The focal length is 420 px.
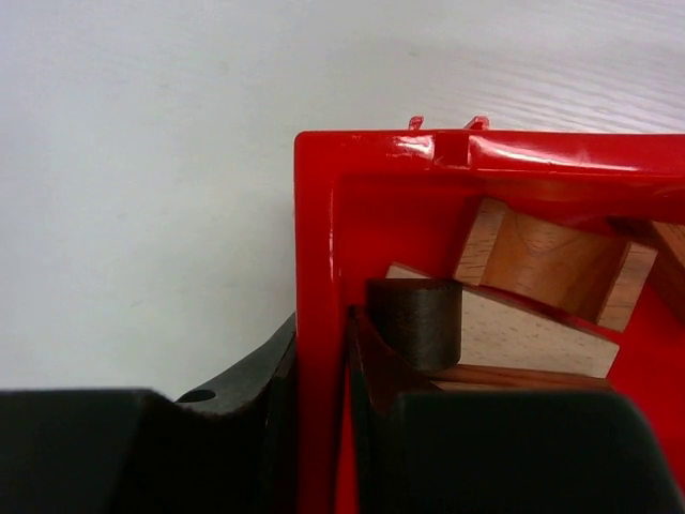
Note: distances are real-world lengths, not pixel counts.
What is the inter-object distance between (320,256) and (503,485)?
0.082 m

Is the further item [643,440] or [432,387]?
[432,387]

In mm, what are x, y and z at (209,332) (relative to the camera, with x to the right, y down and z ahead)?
(-66, 35, 206)

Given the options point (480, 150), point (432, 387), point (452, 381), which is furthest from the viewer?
point (452, 381)

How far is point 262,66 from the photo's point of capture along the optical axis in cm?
18.8

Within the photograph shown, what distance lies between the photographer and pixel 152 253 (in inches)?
8.21

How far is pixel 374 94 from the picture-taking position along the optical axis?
179 millimetres

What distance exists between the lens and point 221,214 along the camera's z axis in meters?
0.199

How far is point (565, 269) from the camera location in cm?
15.3

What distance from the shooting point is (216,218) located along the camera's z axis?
199mm

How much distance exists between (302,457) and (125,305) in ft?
0.488

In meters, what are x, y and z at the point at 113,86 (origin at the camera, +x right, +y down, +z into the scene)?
(-0.113, -0.085, 0.205)

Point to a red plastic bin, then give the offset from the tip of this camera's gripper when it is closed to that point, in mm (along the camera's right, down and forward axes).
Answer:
[316,278], offset (-2, -14, -41)

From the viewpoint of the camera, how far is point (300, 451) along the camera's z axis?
10.9 centimetres

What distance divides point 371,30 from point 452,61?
3.6 centimetres

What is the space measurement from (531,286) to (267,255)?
11.3 cm

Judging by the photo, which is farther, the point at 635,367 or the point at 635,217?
the point at 635,367

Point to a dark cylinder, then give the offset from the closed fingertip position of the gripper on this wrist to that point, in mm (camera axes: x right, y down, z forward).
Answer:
[417,321], offset (30, 2, -4)

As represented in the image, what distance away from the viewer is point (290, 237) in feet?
0.632
